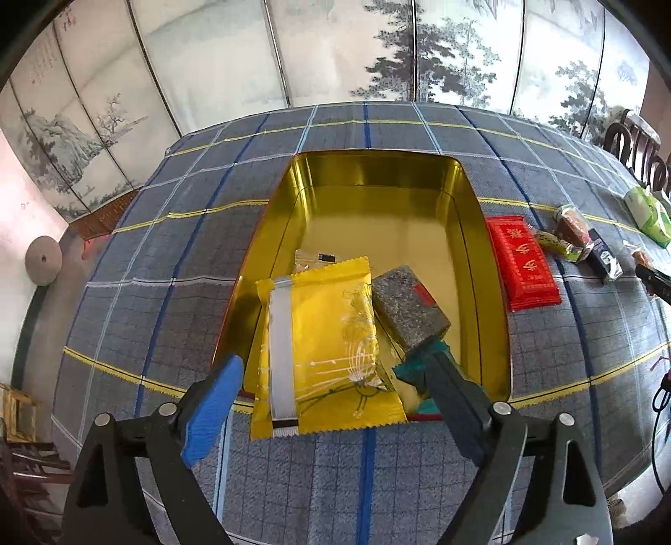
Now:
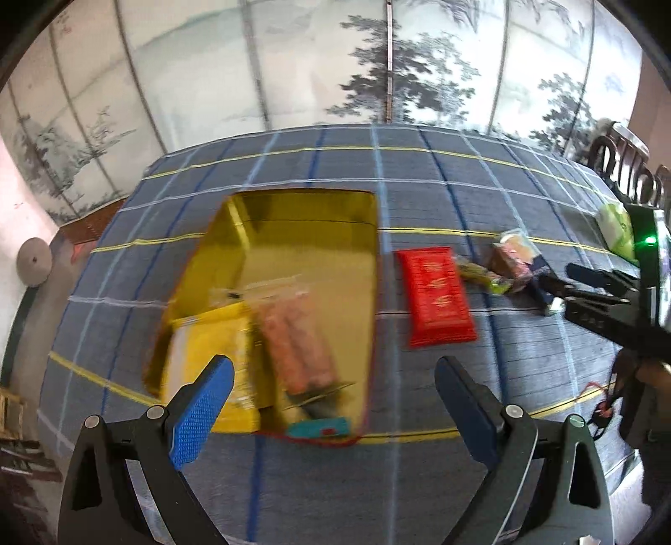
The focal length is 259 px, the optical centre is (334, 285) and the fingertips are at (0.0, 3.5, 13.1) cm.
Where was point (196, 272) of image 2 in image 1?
[265, 236]
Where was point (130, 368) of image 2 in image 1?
[172, 358]
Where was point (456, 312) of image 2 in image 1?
[543, 277]
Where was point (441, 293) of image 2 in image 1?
[527, 258]
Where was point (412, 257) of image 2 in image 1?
[496, 223]
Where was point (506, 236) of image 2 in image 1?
[564, 209]
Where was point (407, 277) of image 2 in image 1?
[496, 242]
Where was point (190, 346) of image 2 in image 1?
[294, 314]
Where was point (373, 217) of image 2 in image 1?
[461, 183]
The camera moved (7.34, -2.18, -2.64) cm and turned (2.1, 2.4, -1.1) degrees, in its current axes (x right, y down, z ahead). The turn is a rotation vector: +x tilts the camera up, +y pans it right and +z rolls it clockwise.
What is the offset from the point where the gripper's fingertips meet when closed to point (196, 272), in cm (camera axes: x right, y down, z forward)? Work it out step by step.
In image 1: (265, 236)
Lens distortion: too large to triangulate
Depth ≈ 23.2 cm
Right of the camera ≈ -13.7 cm
Down from the camera ≈ -1.3 cm
Offset = (right, down, depth) - fingertips = (-13.7, -1.3, 23.2) - (0.0, 3.5, 13.1) = (-13.7, -4.8, 10.1) cm
Would closing now pinch that exact spot? no
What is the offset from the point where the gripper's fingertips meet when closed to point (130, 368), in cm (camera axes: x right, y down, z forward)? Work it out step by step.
In image 1: (172, 358)
Lens distortion: too large to triangulate
Depth ≈ 20.9 cm
Right of the camera ≈ -22.6 cm
Down from the camera ≈ 9.2 cm
Offset = (right, down, depth) - fingertips = (-22.6, 9.2, 20.9) - (0.0, 3.5, 13.1) = (-22.6, 5.7, 7.8) cm
Would closing now pinch that exact spot? no
